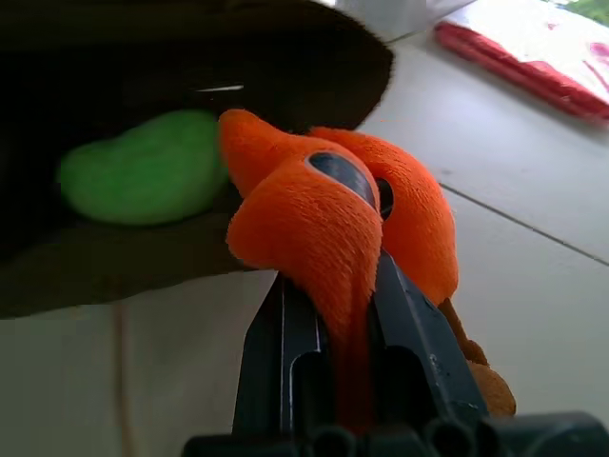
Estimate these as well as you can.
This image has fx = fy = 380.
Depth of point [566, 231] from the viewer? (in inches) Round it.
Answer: It's about 11 inches away.
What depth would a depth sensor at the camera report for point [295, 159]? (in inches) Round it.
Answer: I'd estimate 4 inches.
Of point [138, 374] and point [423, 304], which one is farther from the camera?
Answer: Farther: point [138, 374]
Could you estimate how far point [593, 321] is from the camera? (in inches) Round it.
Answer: About 9 inches from the camera.
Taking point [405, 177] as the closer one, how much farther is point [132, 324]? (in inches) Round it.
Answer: It's 3 inches deeper.
